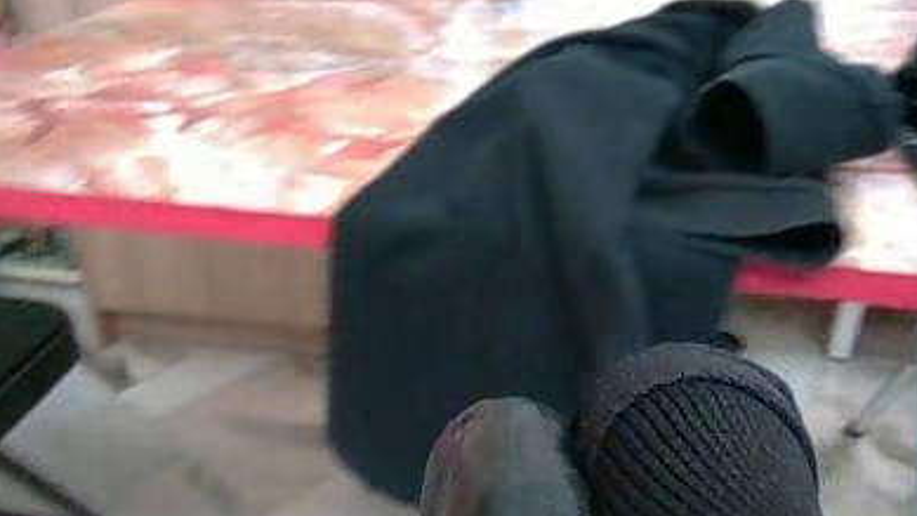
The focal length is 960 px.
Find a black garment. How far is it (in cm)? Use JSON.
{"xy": [564, 225], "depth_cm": 41.3}
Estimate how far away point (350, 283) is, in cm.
43.9
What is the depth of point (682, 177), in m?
0.442
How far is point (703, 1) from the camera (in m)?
0.557
